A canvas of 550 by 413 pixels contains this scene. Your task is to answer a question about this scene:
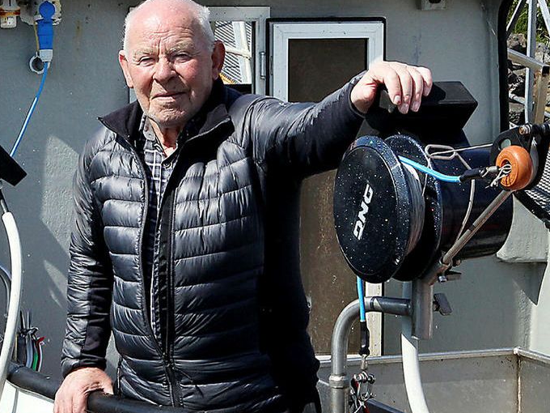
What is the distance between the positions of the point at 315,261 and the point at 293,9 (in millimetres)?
991

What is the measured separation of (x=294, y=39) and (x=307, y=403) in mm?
2052

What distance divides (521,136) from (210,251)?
891 millimetres

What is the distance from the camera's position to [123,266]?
3.48 meters

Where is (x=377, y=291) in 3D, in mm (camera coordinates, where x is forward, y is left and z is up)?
(5667, -407, -341)

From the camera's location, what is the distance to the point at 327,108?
316 cm

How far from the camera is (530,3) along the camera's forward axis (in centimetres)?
1129

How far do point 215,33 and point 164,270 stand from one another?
6.93 feet

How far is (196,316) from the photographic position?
3417 mm

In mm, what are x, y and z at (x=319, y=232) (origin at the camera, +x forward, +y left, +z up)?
(5571, -175, -100)

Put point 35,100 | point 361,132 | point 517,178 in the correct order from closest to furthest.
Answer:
point 517,178
point 361,132
point 35,100

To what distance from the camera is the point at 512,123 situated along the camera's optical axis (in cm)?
724

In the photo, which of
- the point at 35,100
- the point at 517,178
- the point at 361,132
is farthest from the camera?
the point at 35,100

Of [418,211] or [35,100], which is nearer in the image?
[418,211]

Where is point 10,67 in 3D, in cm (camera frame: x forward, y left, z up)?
(524, 99, 52)

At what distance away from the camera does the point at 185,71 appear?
3.32m

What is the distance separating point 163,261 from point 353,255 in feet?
2.05

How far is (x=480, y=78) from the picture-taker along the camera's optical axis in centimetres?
571

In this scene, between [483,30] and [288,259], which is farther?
[483,30]

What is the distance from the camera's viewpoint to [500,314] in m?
6.10

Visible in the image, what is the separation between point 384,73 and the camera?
2.94 m

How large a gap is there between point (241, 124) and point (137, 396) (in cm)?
78

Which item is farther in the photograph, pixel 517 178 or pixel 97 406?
pixel 97 406
